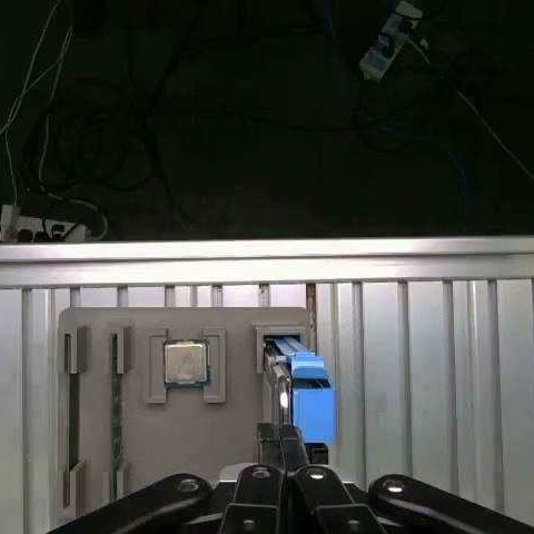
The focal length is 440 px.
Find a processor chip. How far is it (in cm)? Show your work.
Pixel: (187, 367)
Edges: (185, 340), (187, 385)
Apparent size = sqrt((187 - 185)^2 + (385 - 340)^2) = 45 px
Actual size ≈ 3.5 cm
Depth = focal length * actual size / apparent size = 440 * 3.5 / 45 = 34.2 cm
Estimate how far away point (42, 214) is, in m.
1.199
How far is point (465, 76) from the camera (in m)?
1.238
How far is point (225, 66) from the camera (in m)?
1.216
